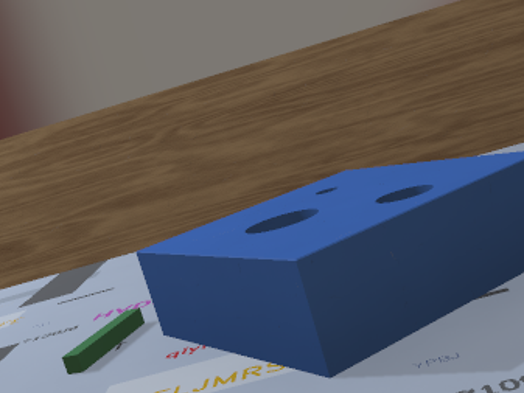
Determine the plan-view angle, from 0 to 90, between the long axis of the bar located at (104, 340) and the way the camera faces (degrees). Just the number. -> 22
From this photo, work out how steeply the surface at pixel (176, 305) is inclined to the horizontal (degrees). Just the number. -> 90
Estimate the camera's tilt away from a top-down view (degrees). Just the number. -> 83
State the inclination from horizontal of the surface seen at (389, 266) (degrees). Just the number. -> 90
